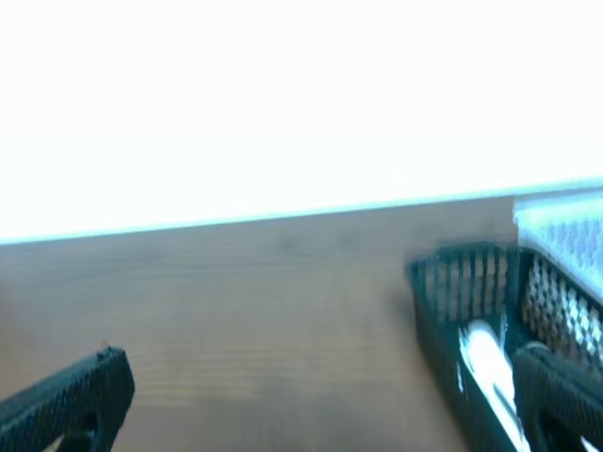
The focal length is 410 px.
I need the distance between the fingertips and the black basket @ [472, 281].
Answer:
330 mm.
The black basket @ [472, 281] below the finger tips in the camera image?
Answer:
No.
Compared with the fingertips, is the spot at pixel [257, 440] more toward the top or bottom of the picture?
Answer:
Bottom.
